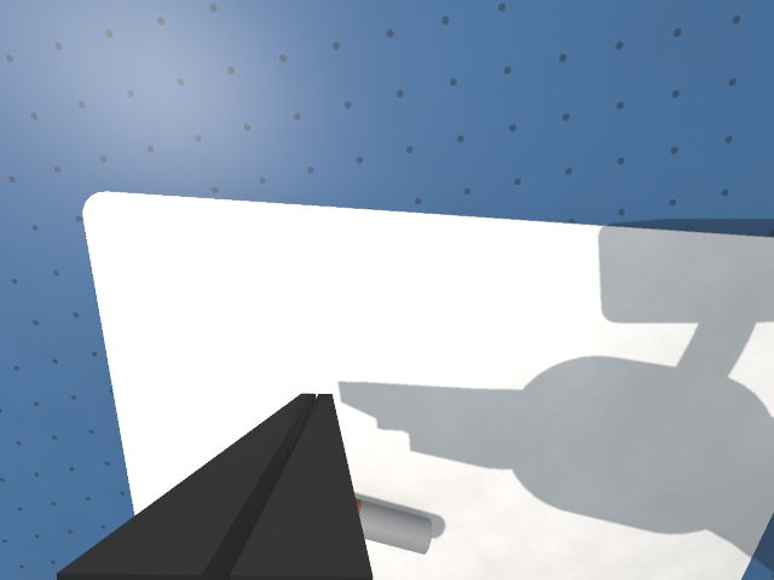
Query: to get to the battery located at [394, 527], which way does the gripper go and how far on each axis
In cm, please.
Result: right 3.0 cm, down 6.4 cm, forward 1.6 cm
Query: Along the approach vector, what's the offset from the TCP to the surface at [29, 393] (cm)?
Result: ~2.5 cm
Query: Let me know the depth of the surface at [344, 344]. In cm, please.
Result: ~15.2 cm
